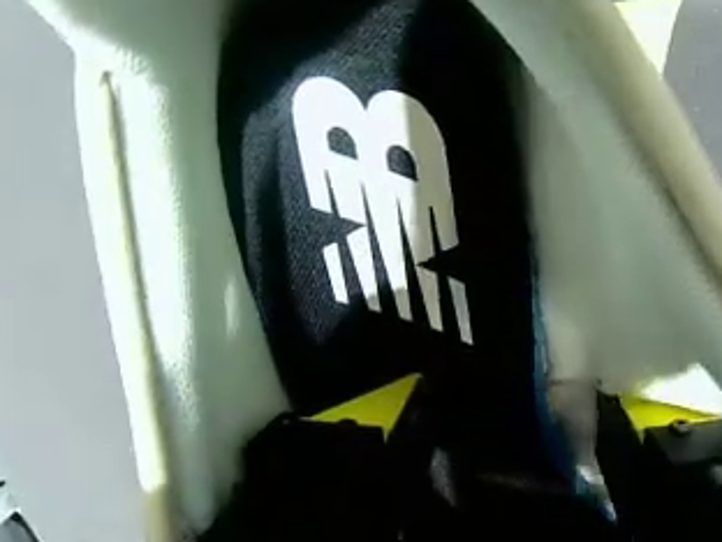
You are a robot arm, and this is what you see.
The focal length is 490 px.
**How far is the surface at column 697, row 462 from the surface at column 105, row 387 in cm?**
20.7 cm.

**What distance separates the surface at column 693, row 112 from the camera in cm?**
10.8 cm.

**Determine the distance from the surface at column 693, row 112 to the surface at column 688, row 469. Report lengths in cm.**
10.0 cm.

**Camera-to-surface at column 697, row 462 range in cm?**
6.1 cm.

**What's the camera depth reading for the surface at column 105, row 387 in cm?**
18.7 cm.

